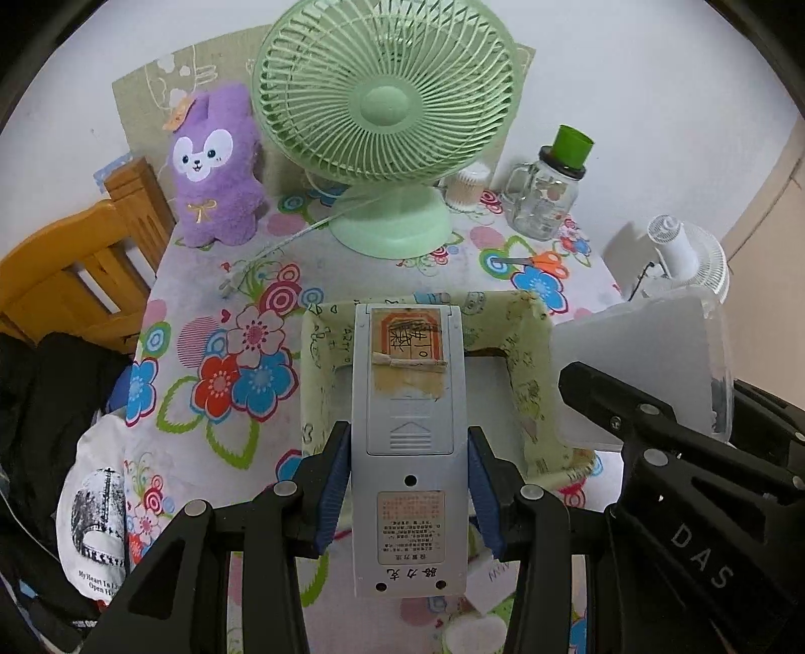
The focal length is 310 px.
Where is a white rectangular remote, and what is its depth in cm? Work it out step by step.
Pixel: (409, 391)
Endpoints: (351, 451), (466, 449)
Apparent span = sqrt((466 - 351)^2 + (451 - 449)^2) = 115 px
Real span ≈ 4.2 cm
Depth = focal length * real span / apparent span = 310 * 4.2 / 115 = 11.3 cm
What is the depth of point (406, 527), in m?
0.099
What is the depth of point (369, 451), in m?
0.106
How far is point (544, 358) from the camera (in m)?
0.239
